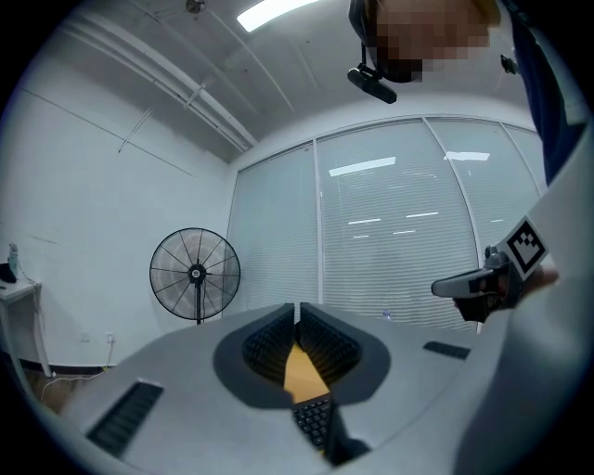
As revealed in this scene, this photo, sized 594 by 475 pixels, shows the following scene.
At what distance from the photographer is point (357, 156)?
102.5cm

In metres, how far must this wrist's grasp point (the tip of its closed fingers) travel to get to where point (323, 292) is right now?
0.91

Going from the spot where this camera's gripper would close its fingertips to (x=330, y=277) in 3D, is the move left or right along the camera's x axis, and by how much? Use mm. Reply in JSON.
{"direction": "right", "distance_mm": 220}

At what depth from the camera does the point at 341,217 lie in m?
1.00

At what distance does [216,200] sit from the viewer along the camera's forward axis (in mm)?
1584

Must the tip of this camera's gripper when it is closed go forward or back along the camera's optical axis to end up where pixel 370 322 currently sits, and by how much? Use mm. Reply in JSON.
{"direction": "back", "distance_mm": 37}

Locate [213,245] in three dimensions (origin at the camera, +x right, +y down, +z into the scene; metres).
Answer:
(-0.736, 0.069, 1.101)

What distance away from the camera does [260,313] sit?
90 millimetres

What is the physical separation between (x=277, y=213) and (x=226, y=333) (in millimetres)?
1238

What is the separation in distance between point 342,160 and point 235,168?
4.754 feet

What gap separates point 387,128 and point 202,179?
2.04 metres

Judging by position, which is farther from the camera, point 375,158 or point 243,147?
point 243,147

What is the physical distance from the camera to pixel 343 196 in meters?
1.02

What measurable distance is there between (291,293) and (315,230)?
1.718ft

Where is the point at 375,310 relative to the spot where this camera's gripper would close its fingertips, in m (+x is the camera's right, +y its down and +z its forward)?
(0.481, 0.410, 0.654)

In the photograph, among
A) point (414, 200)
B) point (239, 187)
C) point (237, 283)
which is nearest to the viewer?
point (414, 200)

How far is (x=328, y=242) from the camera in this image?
3.308ft

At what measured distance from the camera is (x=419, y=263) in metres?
0.70

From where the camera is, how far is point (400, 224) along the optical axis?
80.6cm

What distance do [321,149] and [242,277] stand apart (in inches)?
57.17

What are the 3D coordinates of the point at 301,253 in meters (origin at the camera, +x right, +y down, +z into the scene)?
(0.023, 0.128, 1.084)

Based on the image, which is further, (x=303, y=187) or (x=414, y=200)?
(x=303, y=187)

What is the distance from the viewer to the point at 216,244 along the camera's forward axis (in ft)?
3.66

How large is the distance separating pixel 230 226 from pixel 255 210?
398mm

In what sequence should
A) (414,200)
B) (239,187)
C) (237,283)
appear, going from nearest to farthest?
(414,200) < (237,283) < (239,187)

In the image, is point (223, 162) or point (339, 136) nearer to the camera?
point (339, 136)

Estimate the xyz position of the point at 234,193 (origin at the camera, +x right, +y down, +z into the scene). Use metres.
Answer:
(-0.799, -0.552, 1.622)
